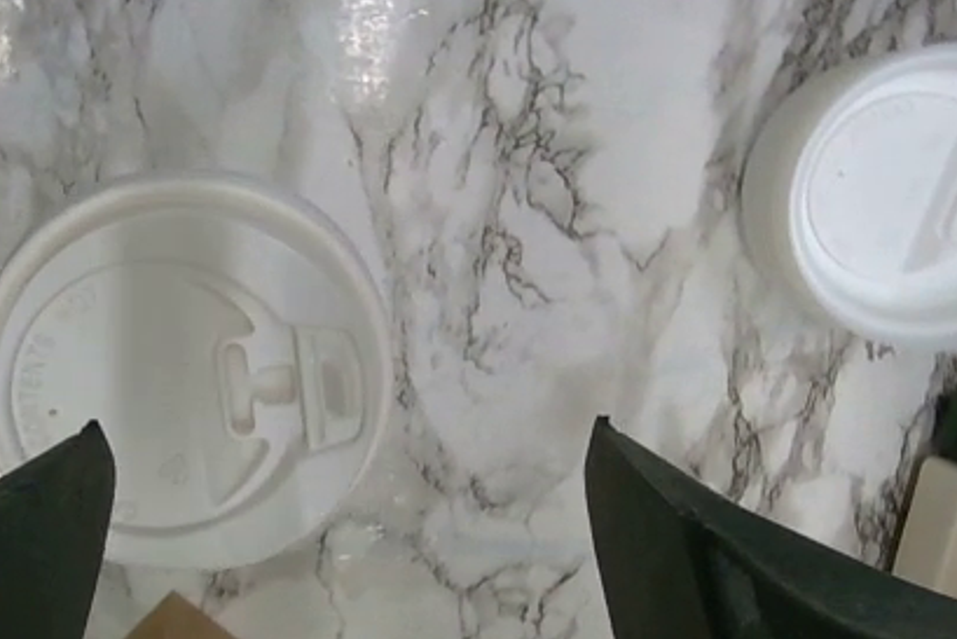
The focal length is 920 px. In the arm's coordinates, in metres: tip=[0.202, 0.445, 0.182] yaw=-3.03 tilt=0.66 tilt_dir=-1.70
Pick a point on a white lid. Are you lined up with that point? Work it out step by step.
White lid: pixel (193, 312)
Where the gripper would land if lowered vertically: (316, 378)
Offset right in the picture ≈ -0.024 m
Offset up in the picture ≈ 0.015 m
Picture right, in the arm's axes = (cos(yaw), sin(yaw)) = (cos(-3.03), sin(-3.03)) = (-0.994, -0.111)
Picture up, in the arm's axes = (-sin(yaw), cos(yaw)) = (0.111, -0.994)
Move = offset right × picture right + offset up × picture up = -0.024 × (-0.994, -0.111) + 0.015 × (0.111, -0.994) = (0.026, -0.012) m
Target = tip + move = (0.202, 0.445) + (0.026, -0.012) = (0.228, 0.433) m
Length of the move = √(0.026² + (-0.012)²) = 0.029 m
Lined up (within 0.02 m)? 0.029 ≥ 0.02, so no
